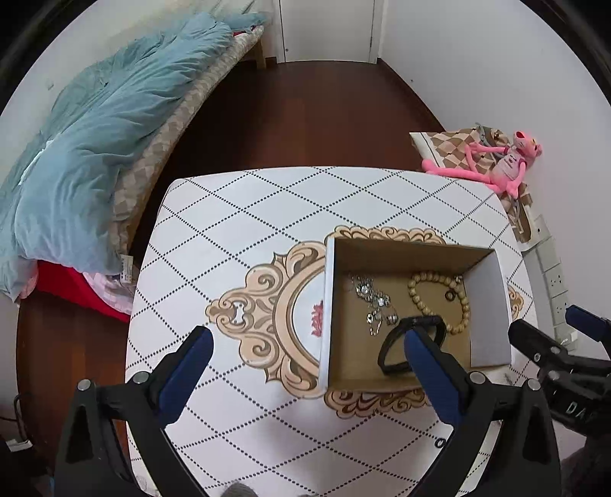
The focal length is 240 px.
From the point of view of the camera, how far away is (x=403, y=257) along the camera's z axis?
0.705 ft

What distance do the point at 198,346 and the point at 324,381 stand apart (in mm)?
92

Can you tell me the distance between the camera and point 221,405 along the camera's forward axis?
19.7 centimetres

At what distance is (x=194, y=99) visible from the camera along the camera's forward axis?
529 millimetres

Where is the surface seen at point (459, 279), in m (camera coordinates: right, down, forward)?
(0.183, 0.024, 0.238)

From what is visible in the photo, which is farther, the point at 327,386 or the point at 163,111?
the point at 163,111

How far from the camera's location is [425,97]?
105.9 cm

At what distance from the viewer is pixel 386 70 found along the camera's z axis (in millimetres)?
1472

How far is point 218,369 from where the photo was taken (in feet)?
0.699

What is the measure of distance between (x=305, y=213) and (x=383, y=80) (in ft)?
6.124

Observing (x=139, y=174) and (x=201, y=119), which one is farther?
(x=201, y=119)

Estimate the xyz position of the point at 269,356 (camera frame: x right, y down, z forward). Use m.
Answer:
(-0.038, 0.097, 0.220)

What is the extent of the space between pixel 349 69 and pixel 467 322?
6.989ft

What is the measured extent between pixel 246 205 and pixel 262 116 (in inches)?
45.14

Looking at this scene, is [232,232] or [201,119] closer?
[232,232]

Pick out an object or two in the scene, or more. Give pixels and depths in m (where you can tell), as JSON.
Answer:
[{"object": "white table", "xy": [228, 229], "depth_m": 0.284}, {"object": "blue duvet", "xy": [88, 161]}, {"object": "wooden bead bracelet", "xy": [438, 301]}, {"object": "small black ring", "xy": [438, 443]}, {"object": "black bangle", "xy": [386, 350]}, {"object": "silver chain", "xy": [372, 301]}]

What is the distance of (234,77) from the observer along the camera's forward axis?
1.490 meters

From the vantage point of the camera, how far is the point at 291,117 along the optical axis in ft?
3.709
